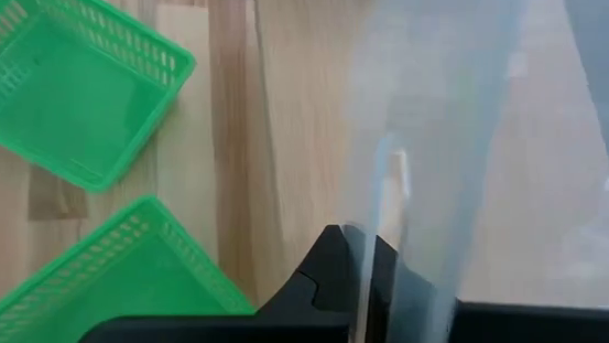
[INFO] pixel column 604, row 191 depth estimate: 19.6 centimetres
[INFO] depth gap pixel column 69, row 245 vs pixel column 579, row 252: 7.4 centimetres
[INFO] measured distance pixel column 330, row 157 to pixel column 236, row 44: 20.9 centimetres
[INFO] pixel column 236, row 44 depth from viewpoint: 32.9 centimetres
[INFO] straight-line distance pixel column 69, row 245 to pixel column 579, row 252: 32.4 centimetres
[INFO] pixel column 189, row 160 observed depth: 29.5 centimetres
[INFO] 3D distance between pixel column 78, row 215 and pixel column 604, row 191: 34.2 centimetres
